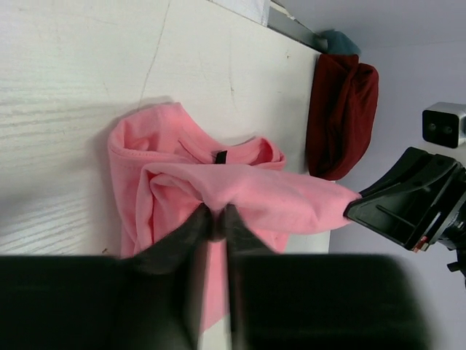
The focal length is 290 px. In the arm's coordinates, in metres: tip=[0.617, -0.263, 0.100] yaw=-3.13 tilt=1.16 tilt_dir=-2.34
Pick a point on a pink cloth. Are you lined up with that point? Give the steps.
Pink cloth: pixel (162, 156)
Going straight down, the gripper lands at: (176, 202)
Offset right in the image ≈ 0.008 m (as if seen from straight overhead; perspective puts the point's pixel left of the landing spot)
Offset up in the image ≈ 0.025 m
Image right, in the arm's axes = (cos(yaw), sin(yaw)) = (cos(-3.13), sin(-3.13)) = (-1.000, -0.012)
Image up, in the arm's axes = (-sin(yaw), cos(yaw)) = (0.012, -1.000)
Move = offset right × image right + offset up × image up = 0.008 × (-1.000, -0.012) + 0.025 × (0.012, -1.000) = (-0.008, -0.025) m
Target = tip + move = (0.617, -0.263) + (-0.008, -0.025) = (0.609, -0.288) m
Distance to move = √((-0.008)² + (-0.025)²) = 0.026 m
Lined up (within 0.02 m)? 0.026 ≥ 0.02, so no
